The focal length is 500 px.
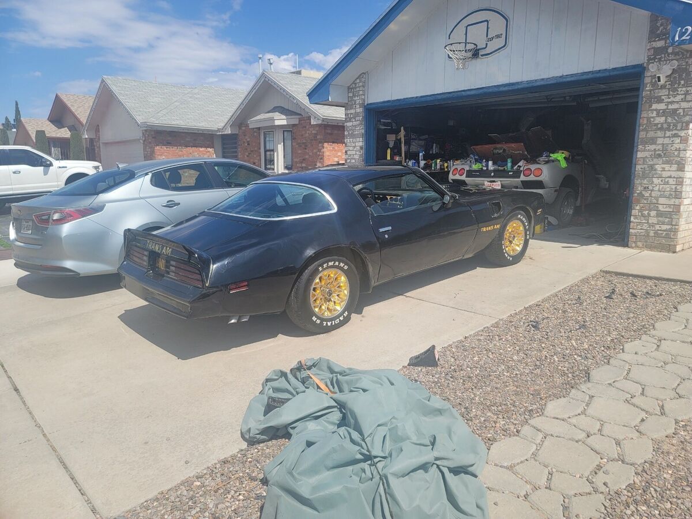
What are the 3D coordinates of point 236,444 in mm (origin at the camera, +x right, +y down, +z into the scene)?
(-657, 1114, 3010)

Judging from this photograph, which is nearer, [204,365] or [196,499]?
[196,499]

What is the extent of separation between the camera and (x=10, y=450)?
9.99ft

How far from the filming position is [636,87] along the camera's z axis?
10766 millimetres

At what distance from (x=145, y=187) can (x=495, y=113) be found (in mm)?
11696

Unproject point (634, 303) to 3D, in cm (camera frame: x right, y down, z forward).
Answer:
(310, 47, 538)

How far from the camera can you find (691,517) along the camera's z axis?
2.30 metres

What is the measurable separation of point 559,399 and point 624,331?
64.7 inches

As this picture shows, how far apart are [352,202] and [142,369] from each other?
8.06 feet

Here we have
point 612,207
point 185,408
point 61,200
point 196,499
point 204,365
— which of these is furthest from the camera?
point 612,207

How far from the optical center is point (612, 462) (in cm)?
273

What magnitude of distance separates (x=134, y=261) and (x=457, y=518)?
384cm

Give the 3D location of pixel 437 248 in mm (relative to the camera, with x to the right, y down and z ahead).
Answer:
(1040, -121, 5699)

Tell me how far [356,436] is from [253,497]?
60 cm

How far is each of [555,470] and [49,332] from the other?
4.68 meters

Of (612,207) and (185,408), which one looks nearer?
(185,408)

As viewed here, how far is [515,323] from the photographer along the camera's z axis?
190 inches

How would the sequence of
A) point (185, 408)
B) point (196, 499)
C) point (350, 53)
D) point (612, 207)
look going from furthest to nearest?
point (612, 207), point (350, 53), point (185, 408), point (196, 499)

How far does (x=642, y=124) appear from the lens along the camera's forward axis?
7.59 m

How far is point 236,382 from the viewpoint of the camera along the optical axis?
12.5 ft

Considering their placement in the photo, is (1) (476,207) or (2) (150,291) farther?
(1) (476,207)

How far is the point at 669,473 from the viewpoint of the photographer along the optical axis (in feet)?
8.62

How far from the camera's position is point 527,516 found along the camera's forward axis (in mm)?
2367
